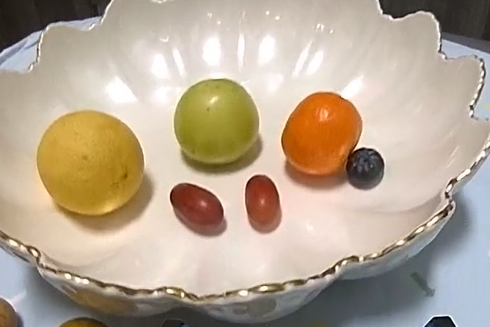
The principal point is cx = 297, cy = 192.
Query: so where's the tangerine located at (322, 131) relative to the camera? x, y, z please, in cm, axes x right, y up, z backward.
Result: (0.8, 3.7, -22.8)
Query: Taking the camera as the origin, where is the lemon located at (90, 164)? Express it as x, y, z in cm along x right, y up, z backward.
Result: (-10.0, 1.8, -19.5)
